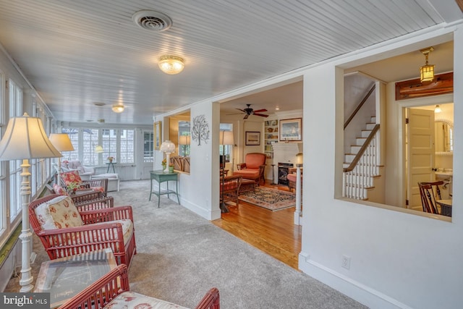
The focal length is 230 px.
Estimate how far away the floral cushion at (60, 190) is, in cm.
314.5
